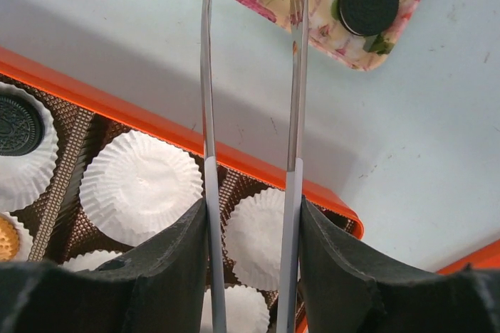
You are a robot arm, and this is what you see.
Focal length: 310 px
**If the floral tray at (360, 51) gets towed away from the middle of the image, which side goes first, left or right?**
right

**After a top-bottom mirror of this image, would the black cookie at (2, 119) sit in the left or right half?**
left

